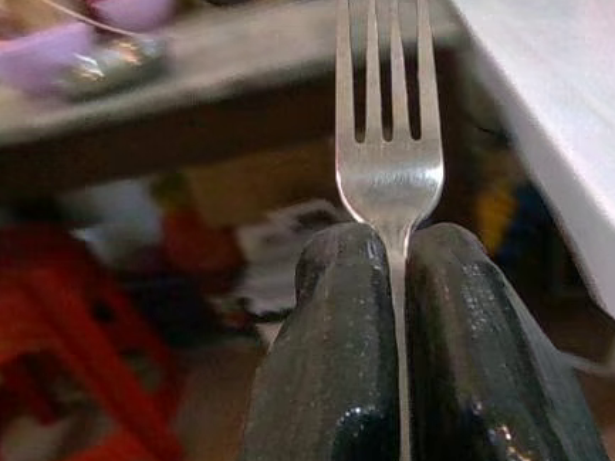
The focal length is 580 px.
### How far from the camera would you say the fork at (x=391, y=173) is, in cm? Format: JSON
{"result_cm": 11.4}

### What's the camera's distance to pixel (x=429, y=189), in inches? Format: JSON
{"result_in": 4.4}

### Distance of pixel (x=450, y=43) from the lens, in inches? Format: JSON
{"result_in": 21.9}

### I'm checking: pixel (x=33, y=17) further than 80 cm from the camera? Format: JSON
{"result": true}

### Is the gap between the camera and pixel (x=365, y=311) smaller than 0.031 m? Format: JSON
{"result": false}

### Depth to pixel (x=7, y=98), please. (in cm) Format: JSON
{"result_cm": 84.0}

